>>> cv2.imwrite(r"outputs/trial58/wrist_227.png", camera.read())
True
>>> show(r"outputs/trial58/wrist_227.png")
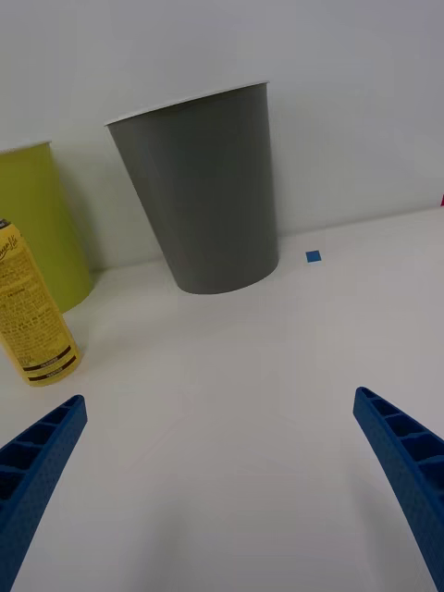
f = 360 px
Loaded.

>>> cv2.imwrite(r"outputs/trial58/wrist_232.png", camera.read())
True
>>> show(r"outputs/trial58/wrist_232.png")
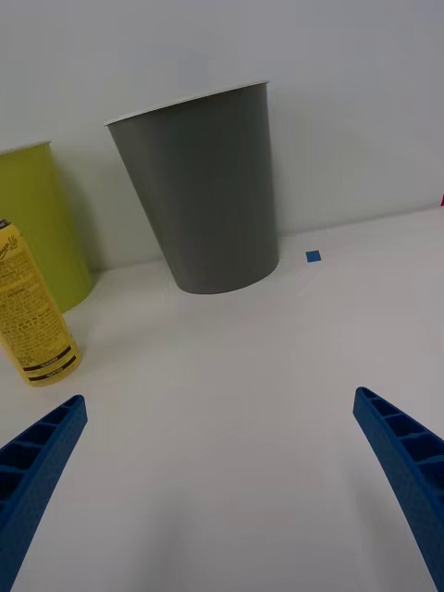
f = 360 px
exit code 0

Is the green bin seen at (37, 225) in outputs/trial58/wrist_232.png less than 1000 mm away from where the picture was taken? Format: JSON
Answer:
{"result": true}
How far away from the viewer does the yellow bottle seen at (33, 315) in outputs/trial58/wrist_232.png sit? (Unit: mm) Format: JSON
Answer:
{"result_mm": 349}
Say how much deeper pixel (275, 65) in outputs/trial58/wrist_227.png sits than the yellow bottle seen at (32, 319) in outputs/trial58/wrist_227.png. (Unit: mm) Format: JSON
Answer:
{"result_mm": 152}
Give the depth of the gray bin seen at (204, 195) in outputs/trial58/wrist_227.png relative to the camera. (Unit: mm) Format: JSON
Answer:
{"result_mm": 419}
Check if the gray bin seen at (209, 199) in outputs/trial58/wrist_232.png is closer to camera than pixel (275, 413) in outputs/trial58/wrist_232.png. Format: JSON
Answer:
{"result": false}
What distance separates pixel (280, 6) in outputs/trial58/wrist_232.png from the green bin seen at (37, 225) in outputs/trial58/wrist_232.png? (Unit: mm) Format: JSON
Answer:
{"result_mm": 430}
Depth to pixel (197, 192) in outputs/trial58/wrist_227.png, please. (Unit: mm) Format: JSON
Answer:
{"result_mm": 417}
